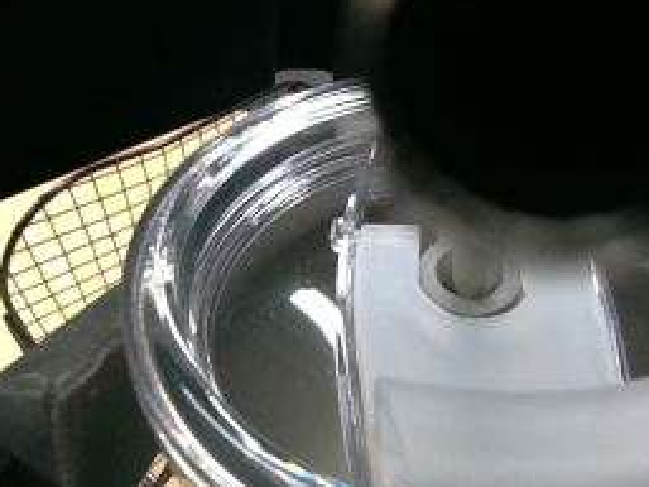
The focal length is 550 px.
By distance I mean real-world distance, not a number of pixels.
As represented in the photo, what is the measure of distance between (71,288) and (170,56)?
3.979 feet

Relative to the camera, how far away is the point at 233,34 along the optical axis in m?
1.630

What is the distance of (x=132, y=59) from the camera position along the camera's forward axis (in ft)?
4.788

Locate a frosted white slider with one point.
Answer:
[488,374]

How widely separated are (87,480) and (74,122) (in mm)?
1514

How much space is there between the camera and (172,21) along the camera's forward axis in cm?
148.7

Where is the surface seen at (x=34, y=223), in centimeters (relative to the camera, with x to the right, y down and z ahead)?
(-25.0, -1.7, 51.9)

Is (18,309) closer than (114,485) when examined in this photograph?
No

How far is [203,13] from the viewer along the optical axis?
1.537 m

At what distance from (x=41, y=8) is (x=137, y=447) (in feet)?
4.666

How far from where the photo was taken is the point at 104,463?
0.221ft

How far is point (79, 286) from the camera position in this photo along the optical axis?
460 millimetres

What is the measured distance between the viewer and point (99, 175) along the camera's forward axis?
1.843 ft

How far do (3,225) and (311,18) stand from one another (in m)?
1.480

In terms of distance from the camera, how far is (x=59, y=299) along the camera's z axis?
0.450 metres

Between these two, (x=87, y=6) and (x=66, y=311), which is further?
(x=87, y=6)

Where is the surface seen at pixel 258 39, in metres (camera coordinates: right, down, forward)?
(-0.190, -0.615, 1.697)

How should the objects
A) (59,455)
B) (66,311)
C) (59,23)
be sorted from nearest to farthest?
(59,455) → (66,311) → (59,23)
